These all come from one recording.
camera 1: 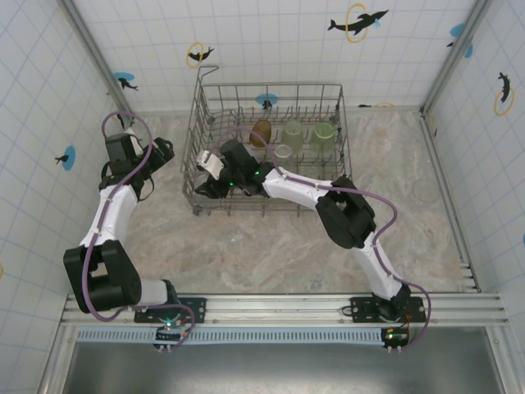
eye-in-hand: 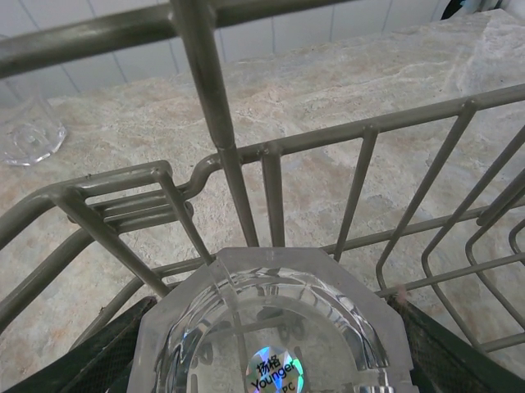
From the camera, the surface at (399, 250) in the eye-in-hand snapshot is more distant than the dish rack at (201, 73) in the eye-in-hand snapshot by 18.2 cm.
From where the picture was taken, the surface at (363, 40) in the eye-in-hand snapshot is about 39.4 cm away.
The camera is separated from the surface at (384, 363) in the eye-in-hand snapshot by 7.7 cm.
